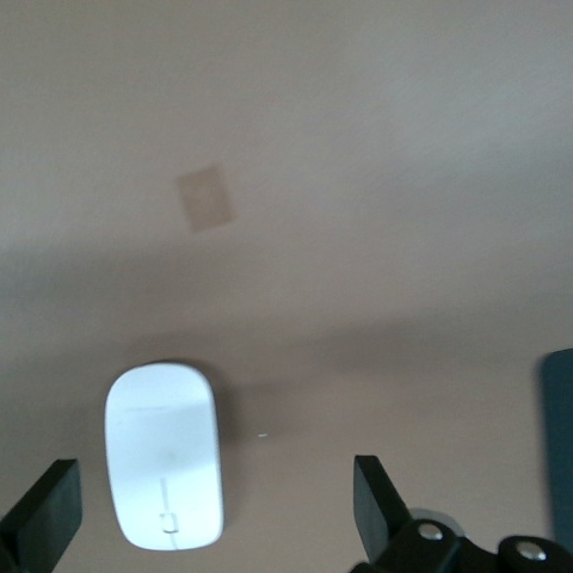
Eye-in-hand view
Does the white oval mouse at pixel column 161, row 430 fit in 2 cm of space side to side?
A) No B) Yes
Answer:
A
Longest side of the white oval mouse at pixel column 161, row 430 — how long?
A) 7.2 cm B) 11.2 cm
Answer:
B
